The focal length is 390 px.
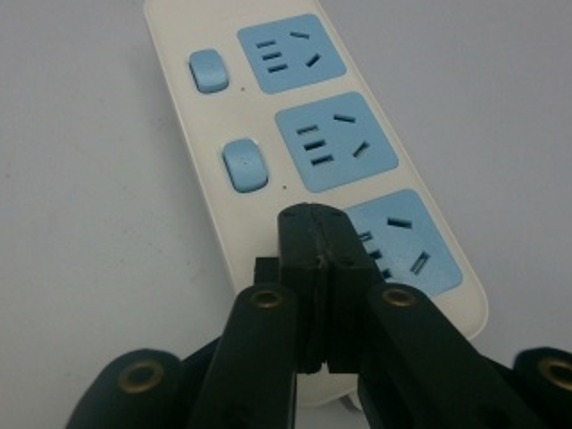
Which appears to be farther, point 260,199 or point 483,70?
point 483,70

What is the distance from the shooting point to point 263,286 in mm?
73

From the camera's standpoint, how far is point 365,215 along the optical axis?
4.86 inches

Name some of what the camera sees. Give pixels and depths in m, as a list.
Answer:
- white power strip [290,152]: 0.131 m

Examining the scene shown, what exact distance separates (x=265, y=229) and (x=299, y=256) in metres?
0.043

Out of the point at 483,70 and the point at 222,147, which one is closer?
the point at 222,147

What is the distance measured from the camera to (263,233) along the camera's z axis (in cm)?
11.9

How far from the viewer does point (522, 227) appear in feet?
0.524

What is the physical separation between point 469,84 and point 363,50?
2.09 inches

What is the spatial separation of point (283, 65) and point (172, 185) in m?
0.064

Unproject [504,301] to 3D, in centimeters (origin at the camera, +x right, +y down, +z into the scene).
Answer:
(8.2, 3.2, 14.7)

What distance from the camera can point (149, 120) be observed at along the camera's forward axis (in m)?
0.167

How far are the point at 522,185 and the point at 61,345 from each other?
190mm

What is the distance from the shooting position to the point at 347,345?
7.6cm

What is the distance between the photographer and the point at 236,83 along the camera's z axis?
14.1 centimetres

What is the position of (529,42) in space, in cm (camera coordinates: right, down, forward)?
(12.6, -8.9, 20.4)

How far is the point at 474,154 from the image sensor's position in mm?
172

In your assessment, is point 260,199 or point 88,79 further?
point 88,79
